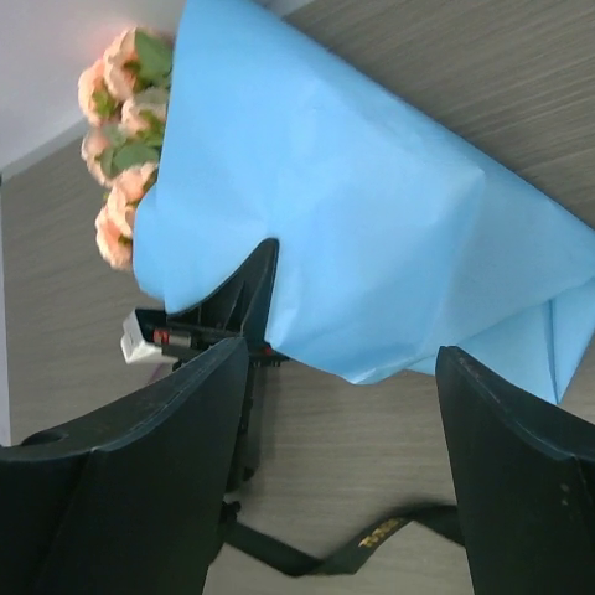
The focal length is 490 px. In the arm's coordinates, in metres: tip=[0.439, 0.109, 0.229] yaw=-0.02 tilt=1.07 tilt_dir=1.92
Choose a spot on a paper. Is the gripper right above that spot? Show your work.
Paper: at (418, 248)
Going straight down, the gripper lands at: (508, 347)
Error right in the image: about -0.043 m
Error up in the image: about 0.061 m
Image right, in the arm's axes = (cos(yaw), sin(yaw)) = (cos(-0.02), sin(-0.02)) = (1.000, -0.020)
Image up, in the arm's axes = (-sin(yaw), cos(yaw)) = (0.020, 1.000)
Move = error right * image right + error up * image up = -0.043 * (1.000, -0.020) + 0.061 * (0.020, 1.000) = (-0.042, 0.062) m
New position = tip + move = (0.439, 0.109) + (-0.042, 0.062) = (0.397, 0.171) m
Length of the move = sqrt((-0.042)^2 + 0.062^2) = 0.075 m
Lined up (within 0.02 m)? 0.075 >= 0.02, so no
